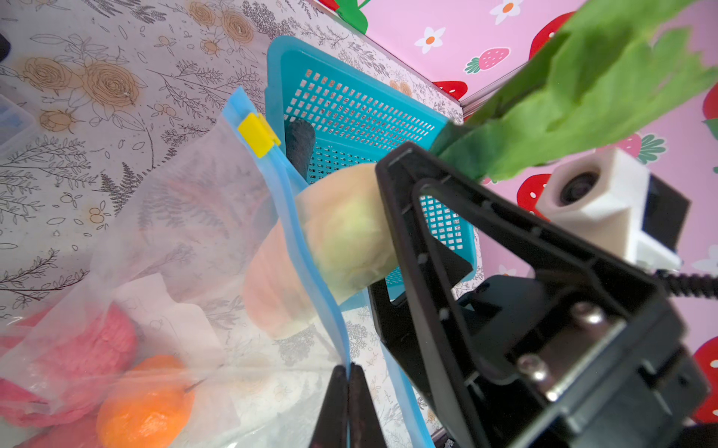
The spot at pixel (390, 429) is how far from the camera? Measure in metres.
Answer: 0.400 m.
whether the spot at pixel (527, 408) is farther from the viewer than the spot at pixel (210, 112)
Answer: No.
I'm trying to figure out if the spot at pixel (103, 76) or the spot at pixel (53, 265) is closer to the camera. Which?
Answer: The spot at pixel (53, 265).
I'd like to know the distance between the spot at pixel (210, 112) and the spot at pixel (595, 431). Measure in metres.
Answer: 0.375 m.
Judge whether the spot at pixel (575, 431) lies more than 0.1 m away from the camera.
Answer: No.
Depth to the spot at pixel (595, 431), please. Measure in metres.
Answer: 0.064 m.
Distance between the spot at pixel (103, 76) and the spot at pixel (527, 408) please
Measure in metres.
Answer: 0.382 m.
